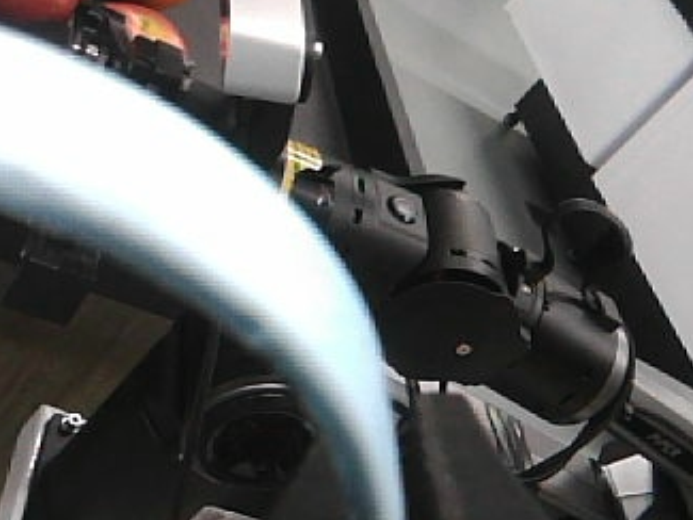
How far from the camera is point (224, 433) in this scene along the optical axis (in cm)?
48.6

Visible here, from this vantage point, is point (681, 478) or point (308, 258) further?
point (681, 478)

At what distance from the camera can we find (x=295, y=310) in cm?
9.0

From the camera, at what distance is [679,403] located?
0.51 meters

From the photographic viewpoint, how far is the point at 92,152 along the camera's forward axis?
94 millimetres

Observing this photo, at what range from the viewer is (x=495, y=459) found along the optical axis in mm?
98

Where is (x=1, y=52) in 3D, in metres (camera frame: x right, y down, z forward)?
(-0.032, -0.019, 0.098)

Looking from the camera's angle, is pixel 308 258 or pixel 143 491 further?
pixel 143 491

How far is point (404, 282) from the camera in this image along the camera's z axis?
42.2 centimetres

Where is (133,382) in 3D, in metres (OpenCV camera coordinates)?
(-0.104, 0.060, 0.525)

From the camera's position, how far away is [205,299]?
0.08 m

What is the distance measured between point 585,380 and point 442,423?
370 mm

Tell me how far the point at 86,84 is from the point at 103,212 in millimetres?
19

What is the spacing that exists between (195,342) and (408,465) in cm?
40.6

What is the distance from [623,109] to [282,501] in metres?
2.90

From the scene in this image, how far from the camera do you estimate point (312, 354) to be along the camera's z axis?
0.291ft

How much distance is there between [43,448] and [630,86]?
2496mm

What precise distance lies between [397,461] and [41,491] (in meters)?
0.54

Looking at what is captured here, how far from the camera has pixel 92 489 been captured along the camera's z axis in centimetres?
55.7

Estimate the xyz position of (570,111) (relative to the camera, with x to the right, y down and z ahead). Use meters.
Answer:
(0.657, -0.433, 3.047)
